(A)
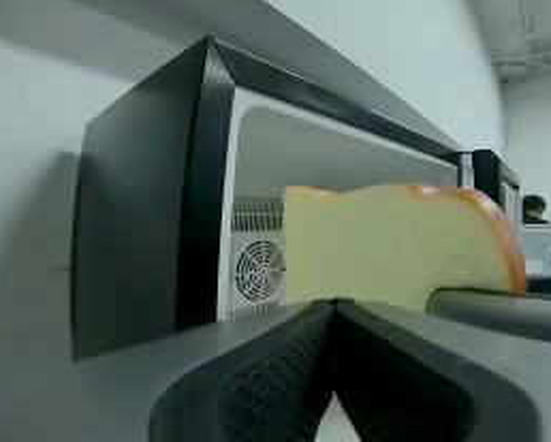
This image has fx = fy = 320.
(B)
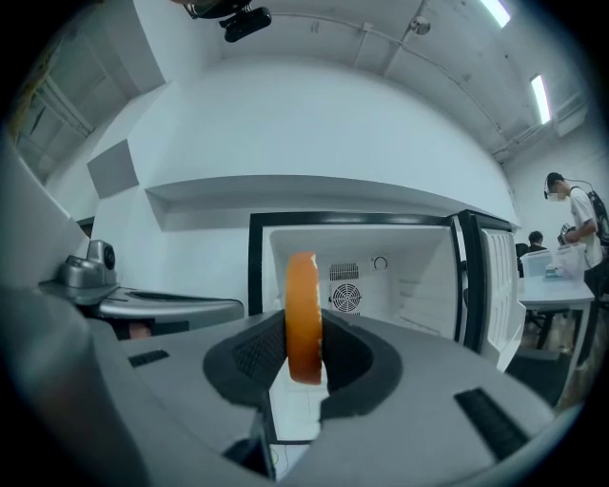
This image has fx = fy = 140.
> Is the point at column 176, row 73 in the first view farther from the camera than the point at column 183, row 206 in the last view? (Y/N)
N
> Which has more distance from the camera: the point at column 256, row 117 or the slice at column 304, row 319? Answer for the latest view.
point at column 256, row 117
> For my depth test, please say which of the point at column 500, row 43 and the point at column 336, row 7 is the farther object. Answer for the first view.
point at column 500, row 43
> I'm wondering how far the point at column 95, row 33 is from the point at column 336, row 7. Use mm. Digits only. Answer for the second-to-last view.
471
